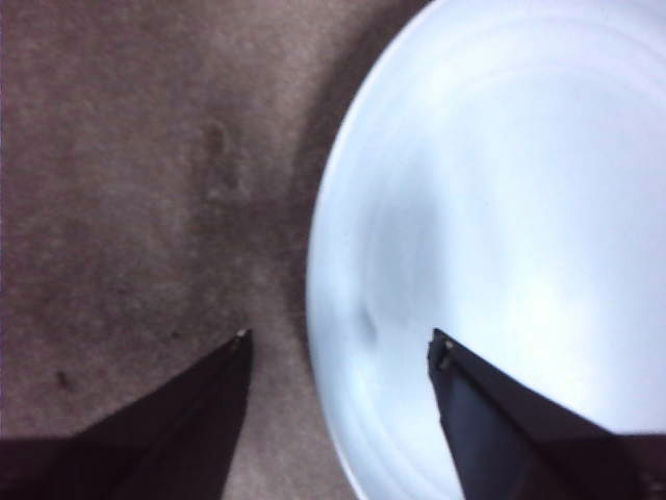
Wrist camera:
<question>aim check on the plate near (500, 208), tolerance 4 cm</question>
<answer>No</answer>
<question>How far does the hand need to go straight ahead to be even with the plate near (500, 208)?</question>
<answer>Estimated 1.9 in.</answer>
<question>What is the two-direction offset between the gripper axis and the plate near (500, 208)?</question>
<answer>Move the gripper 2.0 in right and 1.1 in up.</answer>
